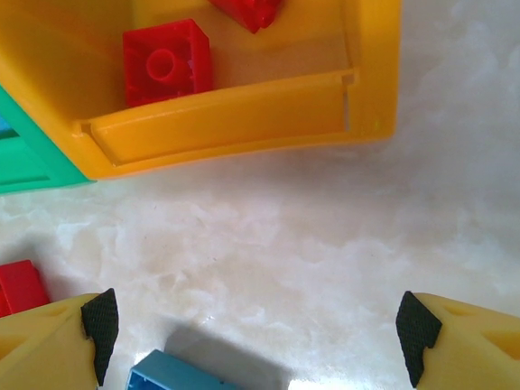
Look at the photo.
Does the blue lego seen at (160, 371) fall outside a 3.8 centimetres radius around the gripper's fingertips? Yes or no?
Yes.
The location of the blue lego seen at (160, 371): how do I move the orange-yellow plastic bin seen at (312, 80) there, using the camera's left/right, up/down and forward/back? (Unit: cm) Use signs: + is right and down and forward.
-5.8, 11.3, 4.4
